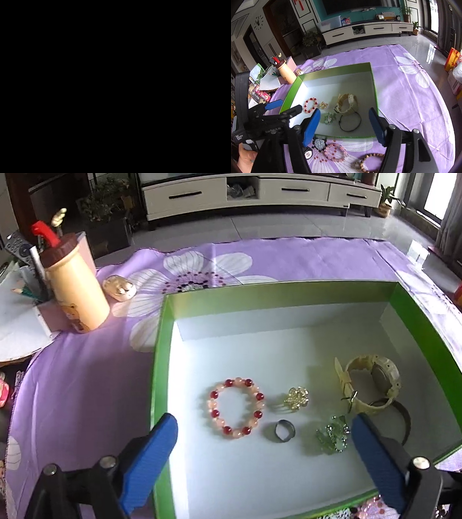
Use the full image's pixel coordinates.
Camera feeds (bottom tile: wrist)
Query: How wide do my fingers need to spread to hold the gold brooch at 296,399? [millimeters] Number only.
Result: 24
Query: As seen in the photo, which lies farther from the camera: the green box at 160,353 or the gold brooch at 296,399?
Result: gold brooch
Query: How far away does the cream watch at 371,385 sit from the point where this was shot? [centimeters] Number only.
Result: 24.2
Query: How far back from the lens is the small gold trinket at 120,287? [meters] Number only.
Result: 0.312
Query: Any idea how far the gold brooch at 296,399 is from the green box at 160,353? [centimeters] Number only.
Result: 13.1
